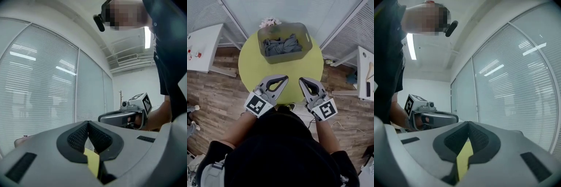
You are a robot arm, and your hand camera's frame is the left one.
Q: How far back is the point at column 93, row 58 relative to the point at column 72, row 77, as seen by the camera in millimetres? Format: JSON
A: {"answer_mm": 564}
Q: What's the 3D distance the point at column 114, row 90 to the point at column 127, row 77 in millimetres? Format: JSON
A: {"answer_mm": 864}
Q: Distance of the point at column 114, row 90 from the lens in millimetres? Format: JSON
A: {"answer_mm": 2586}
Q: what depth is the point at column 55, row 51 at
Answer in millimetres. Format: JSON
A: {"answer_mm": 594}
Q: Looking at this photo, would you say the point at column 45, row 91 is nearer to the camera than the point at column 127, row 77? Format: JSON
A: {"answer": true}
